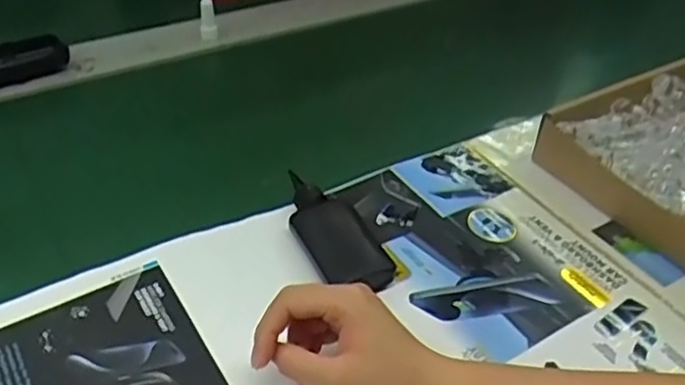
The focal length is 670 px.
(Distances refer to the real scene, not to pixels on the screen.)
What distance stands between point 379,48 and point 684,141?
41.5 cm

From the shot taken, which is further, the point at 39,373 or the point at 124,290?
the point at 124,290

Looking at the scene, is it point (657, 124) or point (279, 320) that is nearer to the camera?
point (279, 320)

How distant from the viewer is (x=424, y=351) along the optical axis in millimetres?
410

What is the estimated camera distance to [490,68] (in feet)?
2.94

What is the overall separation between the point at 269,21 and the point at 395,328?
529 millimetres

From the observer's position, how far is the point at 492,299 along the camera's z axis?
20.26 inches

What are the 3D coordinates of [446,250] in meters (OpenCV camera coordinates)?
(0.087, 0.049, 0.554)

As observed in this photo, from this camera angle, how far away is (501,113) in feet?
3.55

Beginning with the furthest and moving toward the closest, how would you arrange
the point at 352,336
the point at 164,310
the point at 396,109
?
the point at 396,109 > the point at 164,310 > the point at 352,336

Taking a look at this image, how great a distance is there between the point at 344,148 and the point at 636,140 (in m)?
0.60

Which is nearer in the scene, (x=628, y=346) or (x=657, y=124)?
(x=628, y=346)

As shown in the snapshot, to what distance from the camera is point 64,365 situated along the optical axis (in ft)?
1.46

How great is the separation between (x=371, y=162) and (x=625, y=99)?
547mm

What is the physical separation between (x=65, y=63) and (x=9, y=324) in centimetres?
37.5

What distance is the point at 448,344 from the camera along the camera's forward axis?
1.597ft

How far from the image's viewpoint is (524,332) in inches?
19.49

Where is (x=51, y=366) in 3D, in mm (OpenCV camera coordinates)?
(-193, 116, 443)

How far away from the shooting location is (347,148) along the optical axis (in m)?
1.16

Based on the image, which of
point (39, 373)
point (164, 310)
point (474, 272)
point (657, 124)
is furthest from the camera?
point (657, 124)

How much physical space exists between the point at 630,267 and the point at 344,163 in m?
0.70

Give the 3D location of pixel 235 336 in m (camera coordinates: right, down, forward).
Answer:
(-0.075, 0.102, 0.470)

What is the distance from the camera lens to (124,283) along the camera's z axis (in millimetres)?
497
